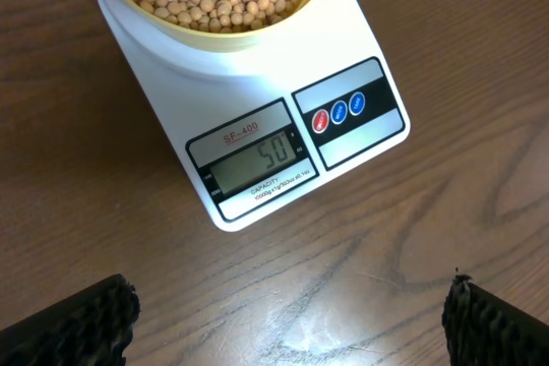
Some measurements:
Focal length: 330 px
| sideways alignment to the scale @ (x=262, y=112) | Left: 2.0cm |
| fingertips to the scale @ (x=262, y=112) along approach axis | 13.2cm |
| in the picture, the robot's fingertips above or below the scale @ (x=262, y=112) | Below |
